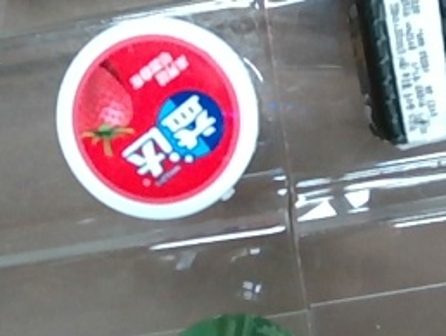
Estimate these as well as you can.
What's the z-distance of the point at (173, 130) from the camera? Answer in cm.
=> 17.9 cm from the camera.
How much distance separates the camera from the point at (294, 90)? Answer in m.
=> The camera is 0.340 m from the point at (294, 90).
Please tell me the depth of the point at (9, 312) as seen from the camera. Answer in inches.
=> Approximately 13.9 in.
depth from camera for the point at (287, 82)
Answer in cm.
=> The depth is 34.0 cm.
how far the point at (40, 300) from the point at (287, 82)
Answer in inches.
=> Somewhere around 6.8 in.
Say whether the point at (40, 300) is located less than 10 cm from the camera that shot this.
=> No
